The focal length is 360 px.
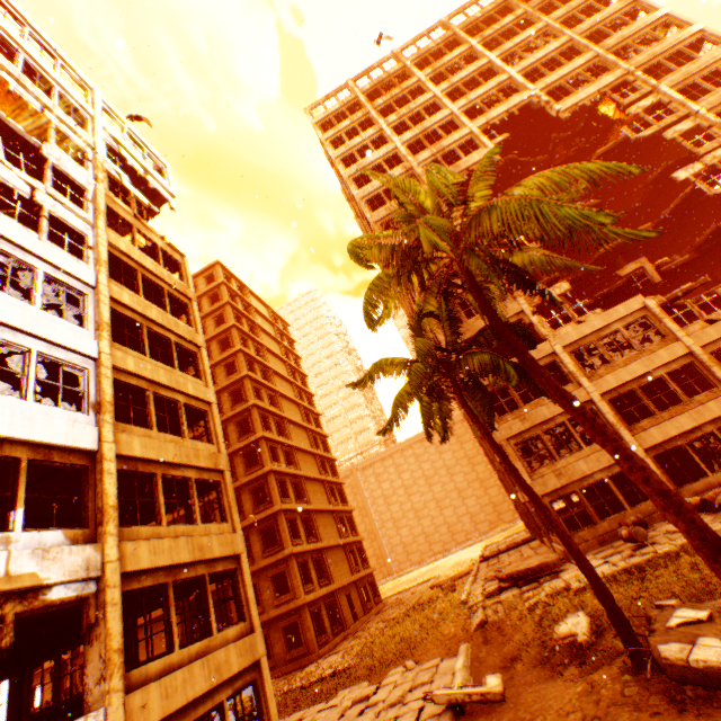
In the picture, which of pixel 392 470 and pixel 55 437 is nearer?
pixel 55 437

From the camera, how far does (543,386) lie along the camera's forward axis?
762 cm

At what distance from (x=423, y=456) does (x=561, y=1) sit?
190ft

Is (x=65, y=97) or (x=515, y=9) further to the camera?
(x=515, y=9)

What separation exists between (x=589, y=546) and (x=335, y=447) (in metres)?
66.5

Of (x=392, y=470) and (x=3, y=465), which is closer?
(x=3, y=465)

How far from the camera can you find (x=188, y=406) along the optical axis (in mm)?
13961

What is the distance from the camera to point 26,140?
12961 mm

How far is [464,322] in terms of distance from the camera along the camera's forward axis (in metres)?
21.9

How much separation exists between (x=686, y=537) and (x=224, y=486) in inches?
512

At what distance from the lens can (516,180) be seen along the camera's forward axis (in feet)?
96.9

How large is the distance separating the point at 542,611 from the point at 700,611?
5679 millimetres

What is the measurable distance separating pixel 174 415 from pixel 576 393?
19.2 metres

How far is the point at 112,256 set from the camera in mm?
14219

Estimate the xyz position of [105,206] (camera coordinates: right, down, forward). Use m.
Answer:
(-10.56, -6.36, 14.91)

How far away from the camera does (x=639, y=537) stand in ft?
42.1

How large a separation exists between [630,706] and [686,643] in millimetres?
1401

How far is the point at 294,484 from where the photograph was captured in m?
32.6

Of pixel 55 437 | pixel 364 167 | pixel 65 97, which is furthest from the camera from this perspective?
pixel 364 167

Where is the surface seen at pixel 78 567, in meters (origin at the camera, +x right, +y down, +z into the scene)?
(-6.00, 4.39, 7.66)

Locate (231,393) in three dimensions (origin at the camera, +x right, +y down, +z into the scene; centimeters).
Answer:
(-1167, 301, 3262)

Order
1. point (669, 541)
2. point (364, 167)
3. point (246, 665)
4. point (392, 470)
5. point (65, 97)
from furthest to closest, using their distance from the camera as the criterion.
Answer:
point (392, 470)
point (364, 167)
point (65, 97)
point (669, 541)
point (246, 665)

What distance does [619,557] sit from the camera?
1242 cm
